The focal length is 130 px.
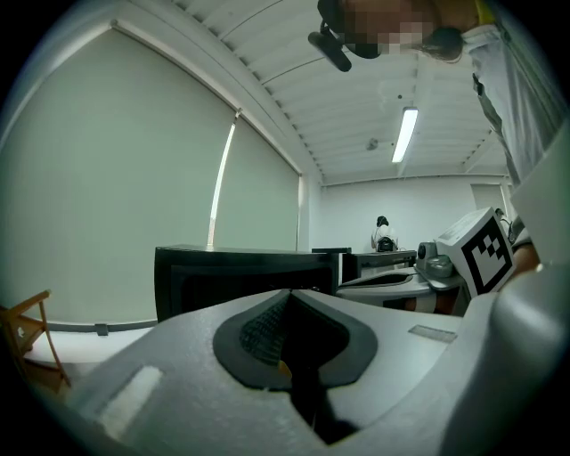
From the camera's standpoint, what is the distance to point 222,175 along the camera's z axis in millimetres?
1097

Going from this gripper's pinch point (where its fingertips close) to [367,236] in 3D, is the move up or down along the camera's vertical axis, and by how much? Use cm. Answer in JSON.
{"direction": "down", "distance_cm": 16.1}

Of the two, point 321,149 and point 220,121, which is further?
point 321,149

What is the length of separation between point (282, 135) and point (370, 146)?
127.1 centimetres

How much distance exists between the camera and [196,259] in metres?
0.152

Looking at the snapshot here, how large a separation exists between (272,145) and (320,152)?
1.019 metres

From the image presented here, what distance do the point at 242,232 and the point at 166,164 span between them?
0.870 meters

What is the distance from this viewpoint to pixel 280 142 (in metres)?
1.741

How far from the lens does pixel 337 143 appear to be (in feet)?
6.604

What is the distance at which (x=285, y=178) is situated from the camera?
6.865 ft

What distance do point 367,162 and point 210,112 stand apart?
110.47 inches

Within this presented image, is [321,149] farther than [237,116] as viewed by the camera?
Yes

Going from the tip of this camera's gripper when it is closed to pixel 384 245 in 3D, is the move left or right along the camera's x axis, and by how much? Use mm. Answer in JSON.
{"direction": "right", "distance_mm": 1565}

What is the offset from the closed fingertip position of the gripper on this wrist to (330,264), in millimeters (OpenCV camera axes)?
(102, 40, 201)

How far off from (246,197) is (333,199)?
237.9cm

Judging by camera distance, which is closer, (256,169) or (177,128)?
(177,128)

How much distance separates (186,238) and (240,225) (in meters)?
0.528

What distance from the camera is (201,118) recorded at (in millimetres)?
852

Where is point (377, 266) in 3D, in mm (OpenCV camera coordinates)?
(241, 106, 306)

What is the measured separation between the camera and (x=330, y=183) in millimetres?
3085

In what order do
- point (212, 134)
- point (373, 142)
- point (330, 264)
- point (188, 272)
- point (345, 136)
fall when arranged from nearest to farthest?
point (188, 272)
point (330, 264)
point (212, 134)
point (373, 142)
point (345, 136)

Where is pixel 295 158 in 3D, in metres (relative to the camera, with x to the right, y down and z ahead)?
(0.163, -1.151, 2.136)

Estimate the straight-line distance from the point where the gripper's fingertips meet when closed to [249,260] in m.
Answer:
0.105

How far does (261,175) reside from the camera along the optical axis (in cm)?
157.5

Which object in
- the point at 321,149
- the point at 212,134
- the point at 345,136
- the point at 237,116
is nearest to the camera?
the point at 212,134

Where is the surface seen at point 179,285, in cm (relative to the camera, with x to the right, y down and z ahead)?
(-13.3, 7.4, 13.4)

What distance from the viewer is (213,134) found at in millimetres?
976
